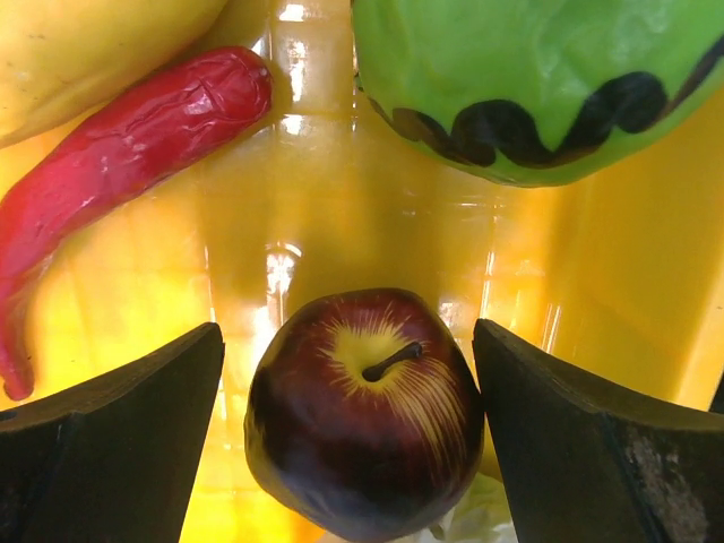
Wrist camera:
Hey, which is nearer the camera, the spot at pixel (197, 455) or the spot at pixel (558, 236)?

spot at pixel (197, 455)

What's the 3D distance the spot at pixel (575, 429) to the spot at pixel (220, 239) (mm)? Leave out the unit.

127

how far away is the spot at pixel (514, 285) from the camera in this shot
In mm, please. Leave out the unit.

169

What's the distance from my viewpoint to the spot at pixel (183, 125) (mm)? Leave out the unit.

117

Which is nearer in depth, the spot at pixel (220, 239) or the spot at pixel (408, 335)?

spot at pixel (408, 335)

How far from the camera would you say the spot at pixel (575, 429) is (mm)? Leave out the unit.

75

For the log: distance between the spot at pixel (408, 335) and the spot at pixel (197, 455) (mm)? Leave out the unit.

67

